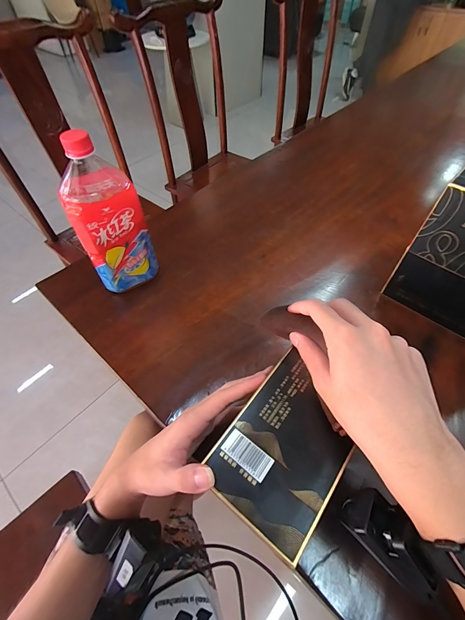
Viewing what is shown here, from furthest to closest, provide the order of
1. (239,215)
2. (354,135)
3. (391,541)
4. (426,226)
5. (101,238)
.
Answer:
(354,135), (239,215), (101,238), (426,226), (391,541)

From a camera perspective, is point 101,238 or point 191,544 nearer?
point 101,238

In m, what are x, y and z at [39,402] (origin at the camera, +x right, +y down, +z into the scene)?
(-0.788, 0.376, 1.183)

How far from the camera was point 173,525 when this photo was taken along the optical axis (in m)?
0.463

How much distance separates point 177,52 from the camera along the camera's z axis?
1.117 meters

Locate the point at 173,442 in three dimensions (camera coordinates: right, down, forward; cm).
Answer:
(-5.4, 12.2, 26.7)

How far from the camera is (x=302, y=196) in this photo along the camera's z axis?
0.626 meters

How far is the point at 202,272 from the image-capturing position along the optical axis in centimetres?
48.8

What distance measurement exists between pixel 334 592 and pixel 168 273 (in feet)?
1.435

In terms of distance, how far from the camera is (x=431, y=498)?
16.9 cm

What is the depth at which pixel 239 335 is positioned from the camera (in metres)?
0.421

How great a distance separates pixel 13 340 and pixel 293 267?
4.566 ft

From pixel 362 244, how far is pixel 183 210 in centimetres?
36.8

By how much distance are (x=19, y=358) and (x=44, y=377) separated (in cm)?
16.4

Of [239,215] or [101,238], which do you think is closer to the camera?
[101,238]

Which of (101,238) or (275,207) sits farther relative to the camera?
(275,207)

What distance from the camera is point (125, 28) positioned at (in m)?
0.914

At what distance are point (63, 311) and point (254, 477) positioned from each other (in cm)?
37.6

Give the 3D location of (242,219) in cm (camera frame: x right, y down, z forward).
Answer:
(2.1, -18.2, 58.3)

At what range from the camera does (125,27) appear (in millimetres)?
913

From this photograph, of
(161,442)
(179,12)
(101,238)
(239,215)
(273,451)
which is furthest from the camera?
(179,12)

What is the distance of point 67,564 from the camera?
0.284 meters

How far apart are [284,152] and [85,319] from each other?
636 mm
